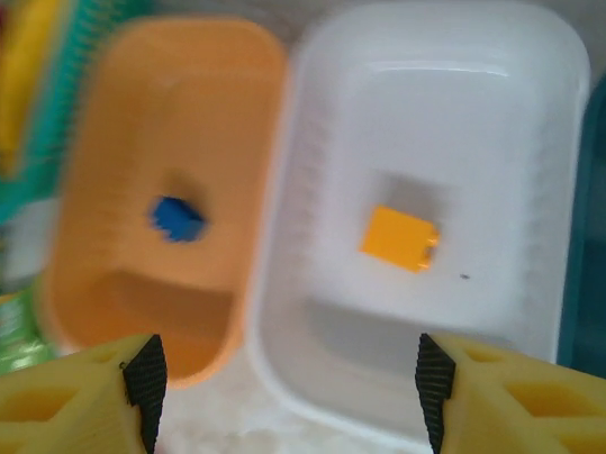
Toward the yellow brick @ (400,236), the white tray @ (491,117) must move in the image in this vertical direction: down.
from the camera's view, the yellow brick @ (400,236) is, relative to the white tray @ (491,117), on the left.
